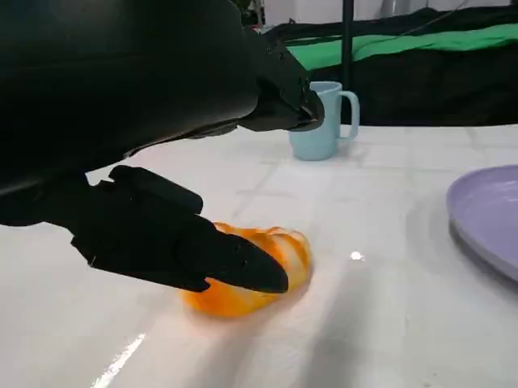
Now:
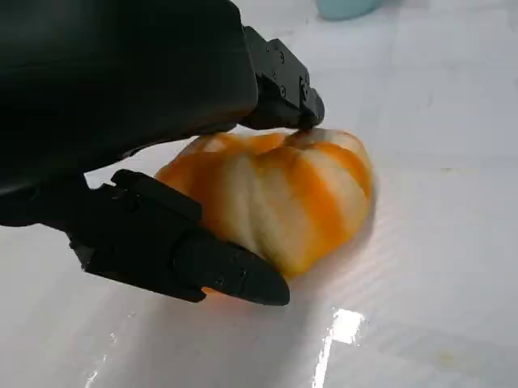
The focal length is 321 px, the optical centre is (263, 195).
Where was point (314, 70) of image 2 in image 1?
[281, 193]
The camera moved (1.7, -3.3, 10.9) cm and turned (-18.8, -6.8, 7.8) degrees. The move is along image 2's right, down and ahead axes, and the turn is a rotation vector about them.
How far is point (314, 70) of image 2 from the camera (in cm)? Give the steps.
Same point in image 1: (281, 193)
Lens distortion: small
Corrected for the turn = (281, 193) rotated by (18.8, 6.8, -7.8) degrees = (314, 77)
Disparity in y = 77 - 70 = 7 px, too small to triangulate
Estimated depth ≈ 26.5 cm
